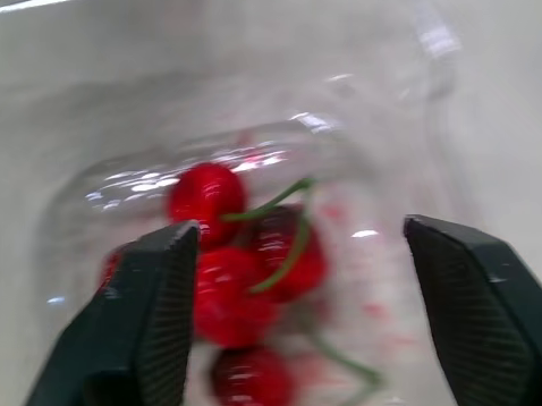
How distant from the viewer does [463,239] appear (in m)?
0.077

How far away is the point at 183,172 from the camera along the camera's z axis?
0.171 m

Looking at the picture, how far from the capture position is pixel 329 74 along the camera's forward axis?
0.180 m

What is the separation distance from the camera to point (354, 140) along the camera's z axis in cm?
17.0

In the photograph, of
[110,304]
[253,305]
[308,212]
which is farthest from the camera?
[308,212]

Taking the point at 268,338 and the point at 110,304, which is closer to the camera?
the point at 110,304

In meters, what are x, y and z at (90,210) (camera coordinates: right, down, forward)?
(-0.069, 0.003, 0.169)

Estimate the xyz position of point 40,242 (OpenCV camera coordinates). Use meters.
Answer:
(-0.087, 0.015, 0.167)

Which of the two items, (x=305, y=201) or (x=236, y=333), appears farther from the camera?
(x=305, y=201)

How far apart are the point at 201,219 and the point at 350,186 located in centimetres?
5.7

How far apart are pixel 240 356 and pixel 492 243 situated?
0.313 feet

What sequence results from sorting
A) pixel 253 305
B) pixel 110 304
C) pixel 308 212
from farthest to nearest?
pixel 308 212, pixel 253 305, pixel 110 304

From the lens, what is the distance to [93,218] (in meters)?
0.168

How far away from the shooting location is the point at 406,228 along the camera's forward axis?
103mm

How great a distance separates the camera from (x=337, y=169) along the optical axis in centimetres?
16.8

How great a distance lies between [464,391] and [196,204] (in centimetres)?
10.0

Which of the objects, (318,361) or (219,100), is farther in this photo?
(219,100)

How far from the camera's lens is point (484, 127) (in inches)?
6.61

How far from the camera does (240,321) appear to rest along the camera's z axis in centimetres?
13.9

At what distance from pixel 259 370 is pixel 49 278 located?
0.084 metres

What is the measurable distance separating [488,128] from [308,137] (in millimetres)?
68

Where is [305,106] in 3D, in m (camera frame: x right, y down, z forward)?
(0.014, -0.038, 0.176)

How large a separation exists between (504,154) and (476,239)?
0.103 metres
